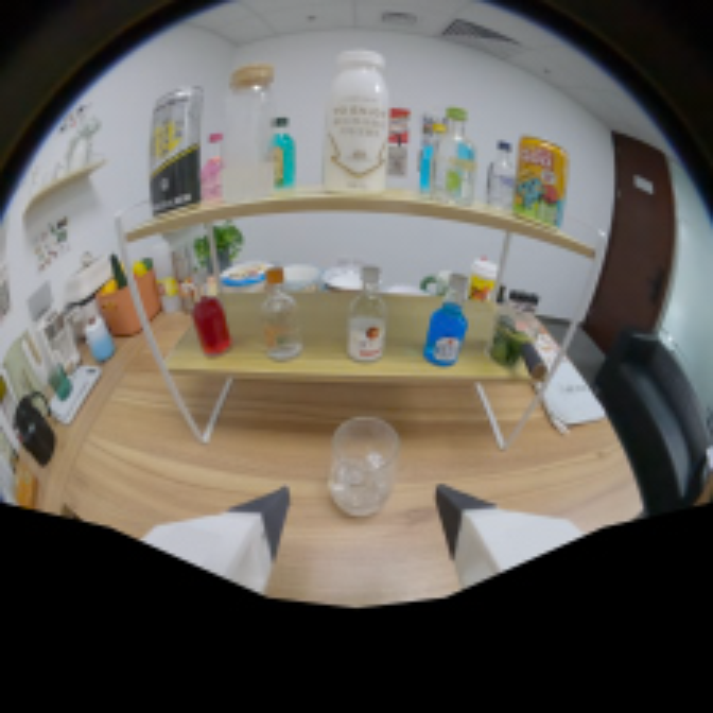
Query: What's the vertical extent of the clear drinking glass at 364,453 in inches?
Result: 5.2
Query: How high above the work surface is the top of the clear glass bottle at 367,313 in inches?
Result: 9.9
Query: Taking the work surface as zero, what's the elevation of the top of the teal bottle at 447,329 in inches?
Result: 9.9
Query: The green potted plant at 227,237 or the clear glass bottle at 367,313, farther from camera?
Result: green potted plant
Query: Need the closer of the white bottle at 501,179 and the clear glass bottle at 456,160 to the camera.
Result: clear glass bottle
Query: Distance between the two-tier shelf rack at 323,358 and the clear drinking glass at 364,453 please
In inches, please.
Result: 4.8
